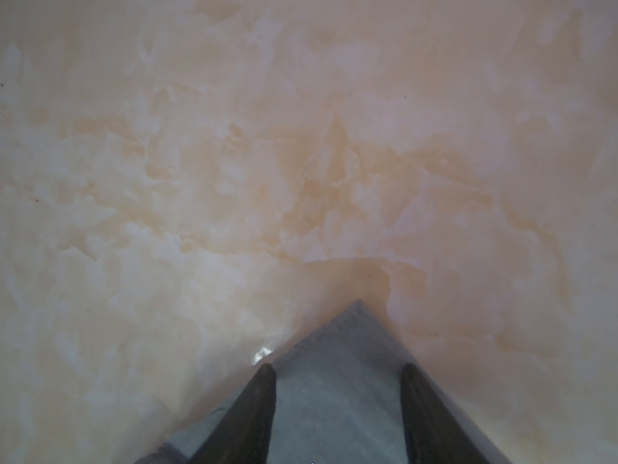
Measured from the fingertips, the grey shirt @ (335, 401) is 1.6cm away.
